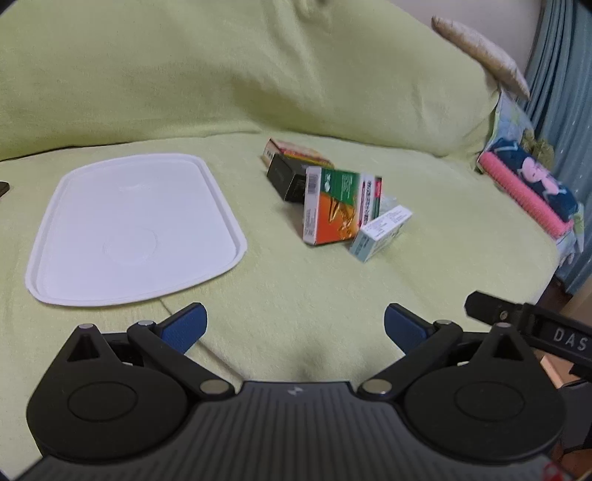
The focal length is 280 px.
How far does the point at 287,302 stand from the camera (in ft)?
0.74

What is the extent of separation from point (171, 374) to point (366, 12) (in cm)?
70.2

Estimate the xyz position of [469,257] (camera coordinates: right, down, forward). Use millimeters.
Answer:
(254, 27, 350)

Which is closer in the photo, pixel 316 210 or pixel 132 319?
pixel 132 319

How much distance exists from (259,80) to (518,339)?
1.878 feet

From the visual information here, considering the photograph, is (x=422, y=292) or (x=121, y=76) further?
(x=121, y=76)

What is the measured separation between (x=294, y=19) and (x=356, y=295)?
0.54 meters

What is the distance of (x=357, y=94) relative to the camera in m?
0.58

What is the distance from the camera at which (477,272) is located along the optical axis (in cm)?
33.0

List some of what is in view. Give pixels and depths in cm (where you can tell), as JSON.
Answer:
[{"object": "black box", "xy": [287, 180], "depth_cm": 34.1}, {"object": "green-and-orange medicine box", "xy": [334, 207]}, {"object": "white tray", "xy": [130, 229], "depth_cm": 24.8}, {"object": "red-and-tan box", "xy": [296, 151]}, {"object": "white ointment box", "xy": [381, 233], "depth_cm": 28.4}]

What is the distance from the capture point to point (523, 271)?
14.20 inches

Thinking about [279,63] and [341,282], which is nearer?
[341,282]

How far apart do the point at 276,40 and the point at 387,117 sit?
1.097ft

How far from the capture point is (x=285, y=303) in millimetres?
225

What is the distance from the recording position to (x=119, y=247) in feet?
0.74

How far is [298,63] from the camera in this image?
1.623ft

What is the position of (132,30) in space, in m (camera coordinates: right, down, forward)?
(-0.304, -0.388, 0.338)

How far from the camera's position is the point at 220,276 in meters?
0.23
